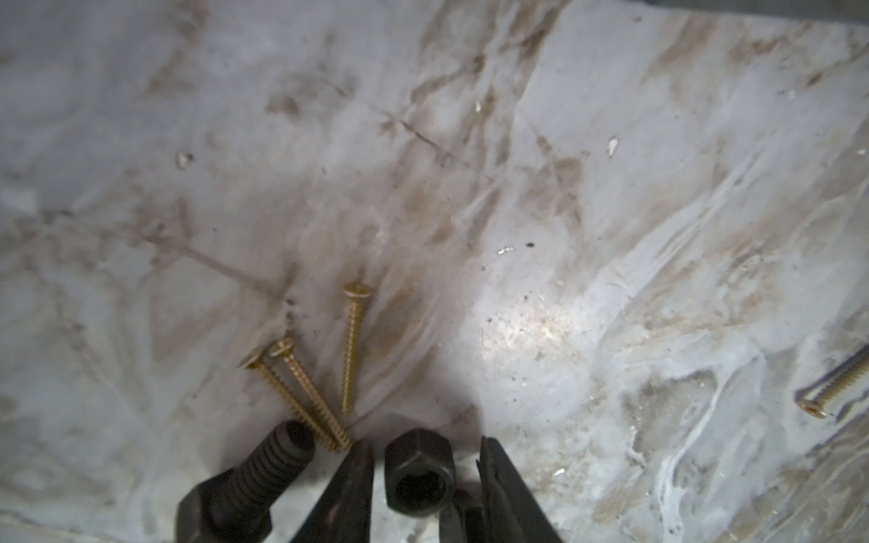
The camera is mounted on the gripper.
Based on the photo, is the black nut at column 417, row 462 narrow enough to grip with fingers that open to 9 millimetres?
A) Yes
B) No
Answer: B
quick one: does the black nut move right or left to get to the brass screw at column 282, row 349?
A) right
B) left
Answer: B
As the frame is displayed, does the brass screw sit down or up from the black nut?
A) down
B) up
Answer: B
